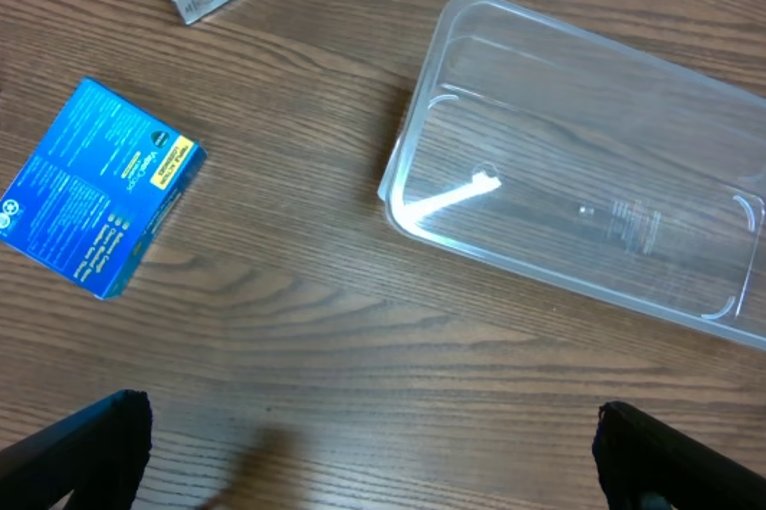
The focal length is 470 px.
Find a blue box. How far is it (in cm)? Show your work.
Pixel: (102, 180)
Edge pixels: (47, 266), (144, 112)
Span in the image = √((144 − 47)² + (266 − 112)²) = 182 px
Real span ≈ 11.0 cm
Distance from the camera = focal length × real span ÷ span in the image = 470 × 11.0 ÷ 182 = 28.4 cm
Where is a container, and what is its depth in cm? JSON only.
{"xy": [604, 173], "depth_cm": 35.2}
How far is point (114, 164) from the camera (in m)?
0.28
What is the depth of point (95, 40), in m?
0.31
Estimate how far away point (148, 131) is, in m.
0.28
